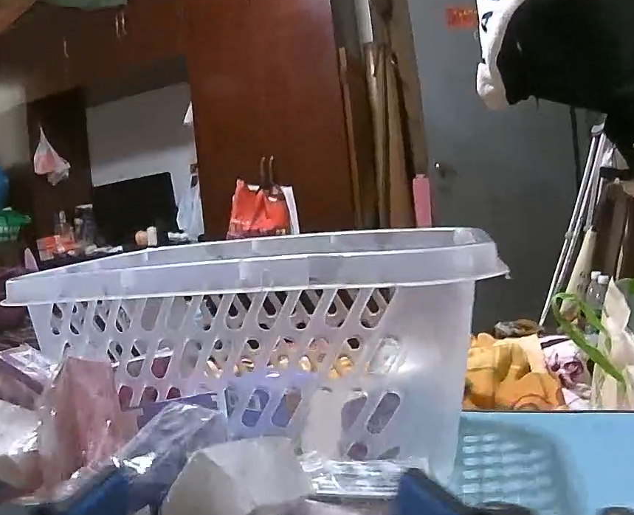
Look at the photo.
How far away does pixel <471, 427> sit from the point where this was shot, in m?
0.347 meters
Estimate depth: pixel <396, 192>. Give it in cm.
281.0 centimeters
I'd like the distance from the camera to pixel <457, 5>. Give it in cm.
258.8 centimeters
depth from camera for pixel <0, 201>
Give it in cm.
302.0 centimeters
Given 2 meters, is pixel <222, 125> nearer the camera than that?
nope
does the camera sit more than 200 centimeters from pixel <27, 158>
yep
